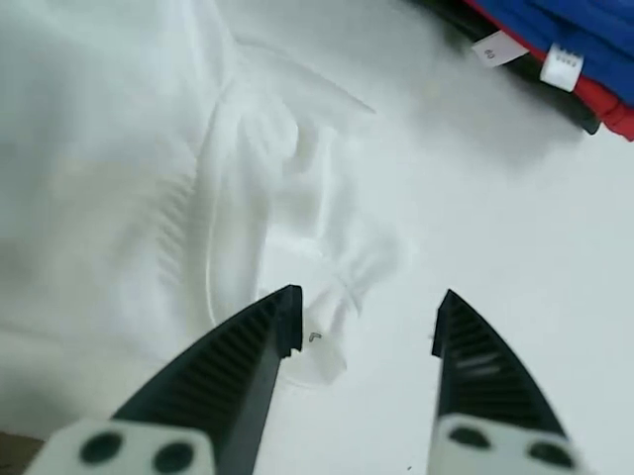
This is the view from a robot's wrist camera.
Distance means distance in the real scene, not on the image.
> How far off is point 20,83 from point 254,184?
Around 8.3 cm.
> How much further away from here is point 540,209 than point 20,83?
Around 7.5 cm.
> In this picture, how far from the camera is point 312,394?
Around 18.8 cm.
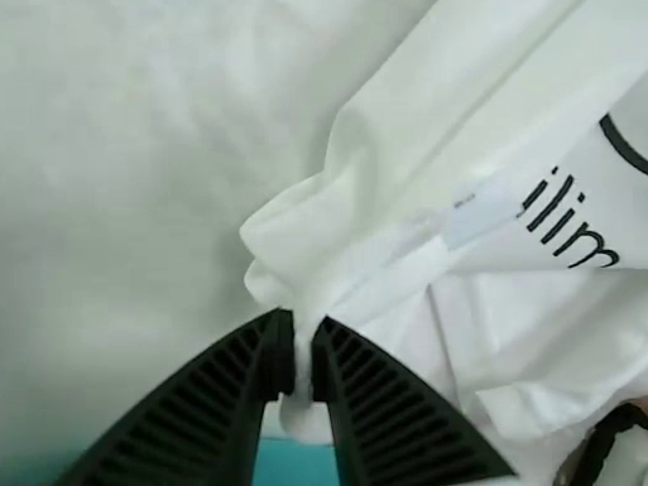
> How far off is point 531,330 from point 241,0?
Around 13.4 cm.
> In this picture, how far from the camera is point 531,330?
Around 18.7 cm.
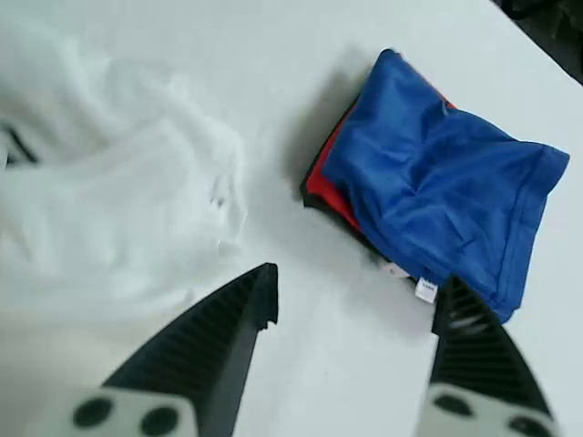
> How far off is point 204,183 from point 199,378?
Around 20.7 cm.
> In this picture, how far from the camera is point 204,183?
Around 27.9 cm.
